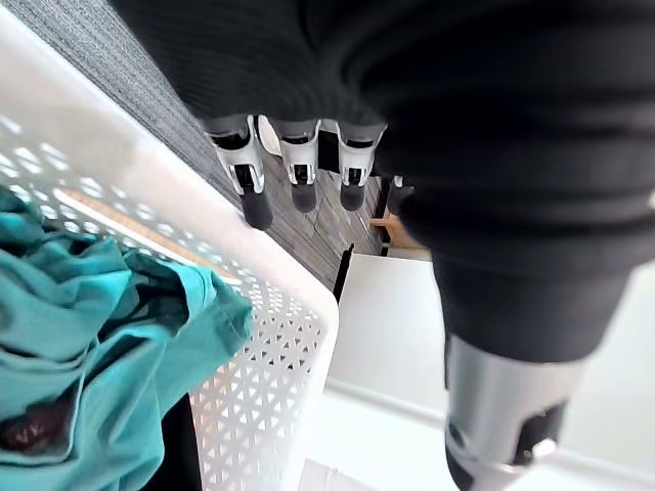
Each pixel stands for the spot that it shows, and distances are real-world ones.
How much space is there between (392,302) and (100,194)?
1.400 m

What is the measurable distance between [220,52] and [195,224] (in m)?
0.075

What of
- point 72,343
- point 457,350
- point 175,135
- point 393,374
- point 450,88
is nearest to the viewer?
point 450,88

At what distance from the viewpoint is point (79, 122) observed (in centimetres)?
7.9

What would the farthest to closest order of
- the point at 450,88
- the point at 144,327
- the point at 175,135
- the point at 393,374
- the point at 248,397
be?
the point at 393,374
the point at 175,135
the point at 248,397
the point at 144,327
the point at 450,88

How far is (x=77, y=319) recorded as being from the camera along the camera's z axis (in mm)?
119

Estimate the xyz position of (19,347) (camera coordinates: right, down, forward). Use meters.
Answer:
(-0.115, 0.033, 0.111)

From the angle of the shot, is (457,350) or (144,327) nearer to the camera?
(457,350)

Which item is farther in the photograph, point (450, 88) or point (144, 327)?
point (144, 327)

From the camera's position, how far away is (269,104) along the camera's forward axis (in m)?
0.081

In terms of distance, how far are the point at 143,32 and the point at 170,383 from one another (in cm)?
20.5

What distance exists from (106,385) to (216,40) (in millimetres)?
165

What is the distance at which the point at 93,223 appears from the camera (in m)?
0.121

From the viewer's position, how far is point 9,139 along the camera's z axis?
82 mm

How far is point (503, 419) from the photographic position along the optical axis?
66mm

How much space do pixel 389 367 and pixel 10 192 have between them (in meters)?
1.379

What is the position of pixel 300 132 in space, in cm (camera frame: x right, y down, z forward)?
(-1.4, -4.8, 11.8)

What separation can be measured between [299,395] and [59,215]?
195 millimetres

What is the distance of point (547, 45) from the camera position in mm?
40

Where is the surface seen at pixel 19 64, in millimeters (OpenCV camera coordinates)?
(-75, -46, 71)

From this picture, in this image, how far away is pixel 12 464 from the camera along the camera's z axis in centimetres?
11.4

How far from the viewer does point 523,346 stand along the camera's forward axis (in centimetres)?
5.8

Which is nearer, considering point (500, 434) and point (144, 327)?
point (500, 434)
